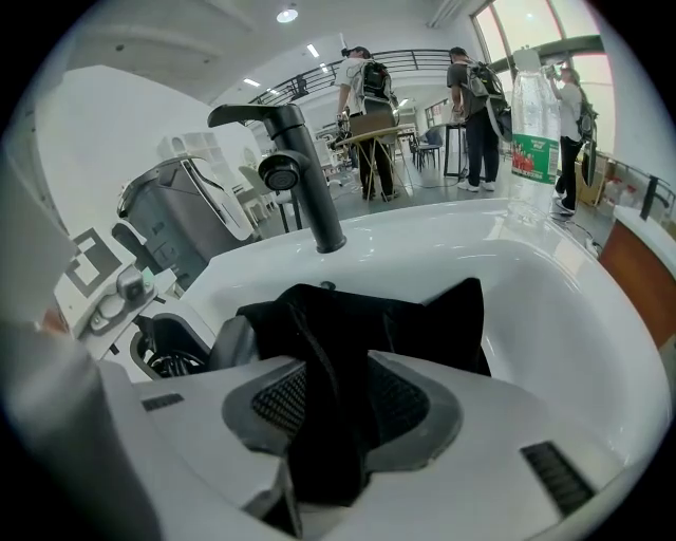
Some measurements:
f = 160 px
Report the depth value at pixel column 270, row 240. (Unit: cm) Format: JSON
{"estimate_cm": 29.7}
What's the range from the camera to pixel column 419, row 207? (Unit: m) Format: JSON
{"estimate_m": 0.222}
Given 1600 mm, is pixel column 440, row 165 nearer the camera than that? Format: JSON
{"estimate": false}
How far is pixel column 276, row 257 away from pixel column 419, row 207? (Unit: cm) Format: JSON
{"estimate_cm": 24.2}
